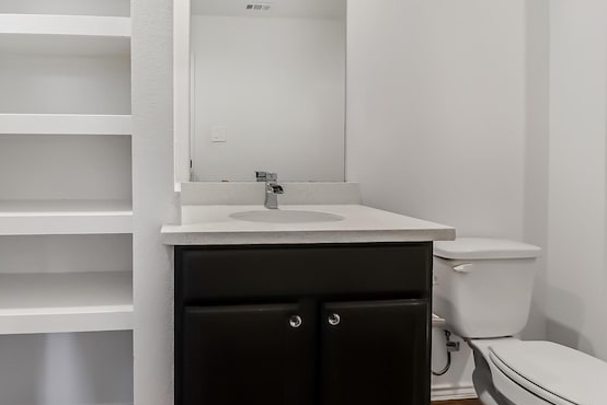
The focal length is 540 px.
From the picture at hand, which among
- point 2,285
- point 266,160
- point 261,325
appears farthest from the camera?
point 266,160

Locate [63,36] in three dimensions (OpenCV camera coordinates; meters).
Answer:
(-0.70, -0.49, 1.57)

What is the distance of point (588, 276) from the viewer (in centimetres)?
212

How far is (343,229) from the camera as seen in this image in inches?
55.3

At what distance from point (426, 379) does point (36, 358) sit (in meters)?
1.41

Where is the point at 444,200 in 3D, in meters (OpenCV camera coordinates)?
(0.60, -0.01, 2.29)

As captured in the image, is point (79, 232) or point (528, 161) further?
point (528, 161)

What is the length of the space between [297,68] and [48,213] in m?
1.11

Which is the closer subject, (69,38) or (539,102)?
(69,38)

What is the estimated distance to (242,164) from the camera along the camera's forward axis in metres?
2.13

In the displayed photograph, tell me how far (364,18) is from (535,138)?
0.91m

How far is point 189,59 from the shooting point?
2102 millimetres

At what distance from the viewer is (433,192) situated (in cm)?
229

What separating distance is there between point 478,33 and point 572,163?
67 centimetres

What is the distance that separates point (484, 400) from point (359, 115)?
47.0 inches

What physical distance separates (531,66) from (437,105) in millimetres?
463

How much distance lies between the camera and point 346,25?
221 centimetres

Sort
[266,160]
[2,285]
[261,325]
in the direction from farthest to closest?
1. [266,160]
2. [2,285]
3. [261,325]

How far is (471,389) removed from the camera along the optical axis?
2.35 metres

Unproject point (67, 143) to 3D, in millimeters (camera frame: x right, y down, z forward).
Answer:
(-852, -212, 1940)

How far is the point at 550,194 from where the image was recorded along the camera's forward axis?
2340mm

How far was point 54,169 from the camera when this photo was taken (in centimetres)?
194

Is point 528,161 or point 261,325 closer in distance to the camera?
point 261,325
